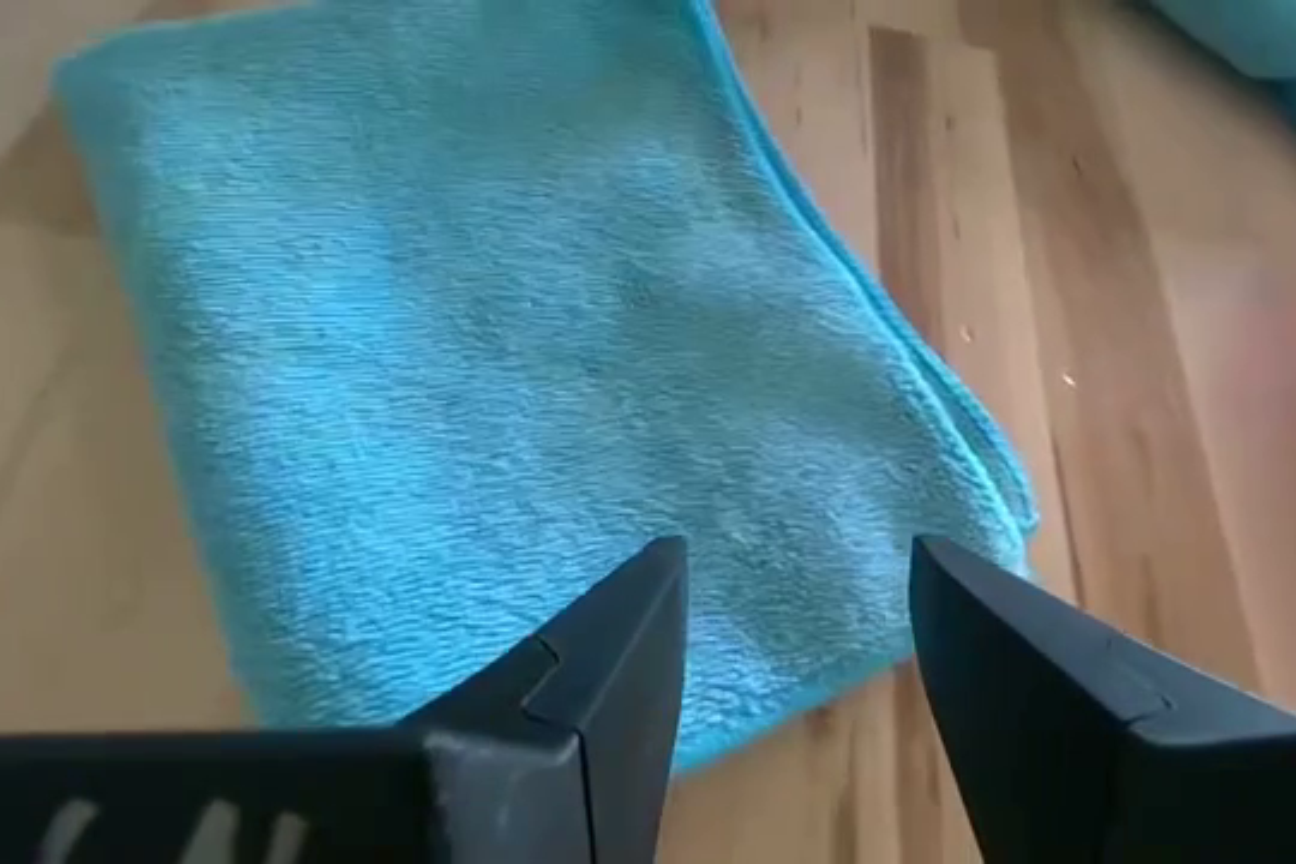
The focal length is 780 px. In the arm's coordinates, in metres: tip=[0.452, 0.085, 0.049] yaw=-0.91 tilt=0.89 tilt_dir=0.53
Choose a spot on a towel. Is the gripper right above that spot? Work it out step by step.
Towel: at (531, 346)
Where the gripper would land: (741, 657)
Gap right in the image ≈ -0.049 m
Gap up in the image ≈ 0.067 m
Image right, in the arm's axes = (cos(yaw), sin(yaw)) = (cos(-0.91), sin(-0.91)) = (0.614, -0.790)
Image up, in the arm's axes = (-sin(yaw), cos(yaw)) = (0.790, 0.614)
Move = gap right * image right + gap up * image up = -0.049 * (0.614, -0.790) + 0.067 * (0.790, 0.614) = (0.023, 0.080) m
Goal = tip + move = (0.452, 0.085) + (0.023, 0.080) = (0.475, 0.165) m
Length of the move = sqrt(0.023^2 + 0.080^2) = 0.083 m
Lined up (within 0.02 m)? 0.083 >= 0.02, so no
